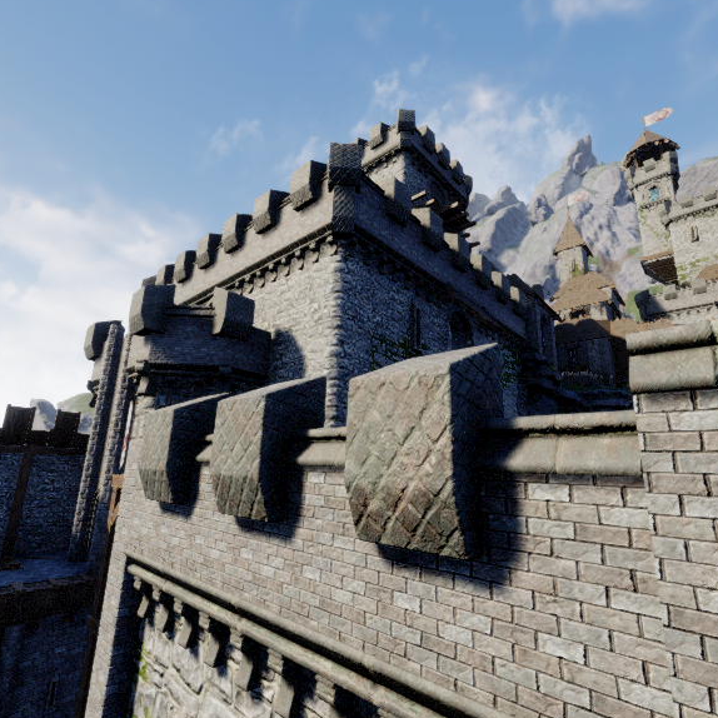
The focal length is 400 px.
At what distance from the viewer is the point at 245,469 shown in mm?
5689

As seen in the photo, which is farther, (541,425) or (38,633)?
(38,633)

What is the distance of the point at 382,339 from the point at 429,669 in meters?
14.4

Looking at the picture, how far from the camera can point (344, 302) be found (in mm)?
16357

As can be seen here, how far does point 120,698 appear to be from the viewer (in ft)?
27.7

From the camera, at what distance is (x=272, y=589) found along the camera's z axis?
18.2 feet

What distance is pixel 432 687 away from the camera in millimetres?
3722

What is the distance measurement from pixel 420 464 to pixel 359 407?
3.34 ft

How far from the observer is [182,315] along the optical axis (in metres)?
17.0

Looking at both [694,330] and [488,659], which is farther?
[488,659]

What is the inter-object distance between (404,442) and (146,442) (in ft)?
21.4

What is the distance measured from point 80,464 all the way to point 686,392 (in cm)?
2549

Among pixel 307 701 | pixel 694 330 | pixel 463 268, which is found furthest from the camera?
pixel 463 268

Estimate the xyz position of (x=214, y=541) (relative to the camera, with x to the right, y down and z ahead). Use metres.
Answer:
(-2.49, 3.13, 6.75)

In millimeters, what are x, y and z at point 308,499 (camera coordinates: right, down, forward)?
(-706, 1943, 5453)

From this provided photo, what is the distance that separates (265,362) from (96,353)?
9906 millimetres

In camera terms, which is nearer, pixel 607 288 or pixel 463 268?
pixel 463 268

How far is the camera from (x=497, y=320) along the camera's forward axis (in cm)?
2688

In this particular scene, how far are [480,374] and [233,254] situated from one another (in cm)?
2063

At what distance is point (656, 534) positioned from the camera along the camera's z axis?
2925mm

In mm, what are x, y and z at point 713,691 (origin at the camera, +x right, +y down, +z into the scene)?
(2296, 2155, 2553)

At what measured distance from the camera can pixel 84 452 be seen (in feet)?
69.2

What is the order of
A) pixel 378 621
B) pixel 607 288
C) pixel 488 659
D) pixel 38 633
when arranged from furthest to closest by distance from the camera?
pixel 607 288
pixel 38 633
pixel 378 621
pixel 488 659
